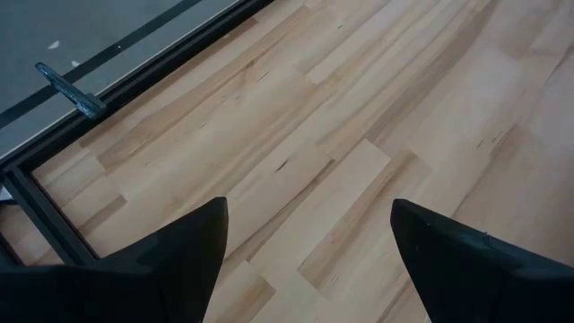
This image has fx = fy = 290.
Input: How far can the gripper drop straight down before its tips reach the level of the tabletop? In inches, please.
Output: Approximately 8.7 in.
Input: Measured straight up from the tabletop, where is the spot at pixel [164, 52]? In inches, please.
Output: Approximately 0.6 in.
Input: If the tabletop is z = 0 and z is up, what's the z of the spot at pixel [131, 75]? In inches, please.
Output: Approximately 0.7 in.
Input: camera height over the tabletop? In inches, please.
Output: Approximately 12.9 in.
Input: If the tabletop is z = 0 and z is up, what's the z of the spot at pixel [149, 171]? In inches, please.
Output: Approximately 0.0 in.
